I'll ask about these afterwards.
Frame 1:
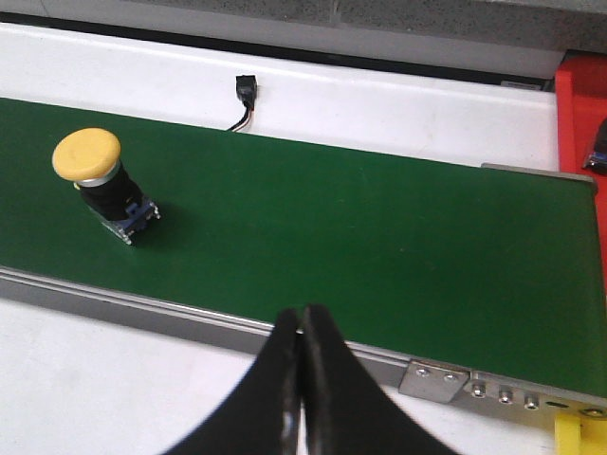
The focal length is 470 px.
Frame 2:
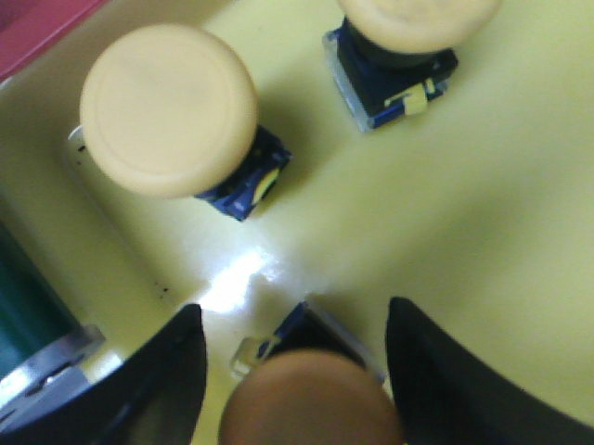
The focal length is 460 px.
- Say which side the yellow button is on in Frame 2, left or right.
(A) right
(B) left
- B
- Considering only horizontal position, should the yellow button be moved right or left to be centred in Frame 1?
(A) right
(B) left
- A
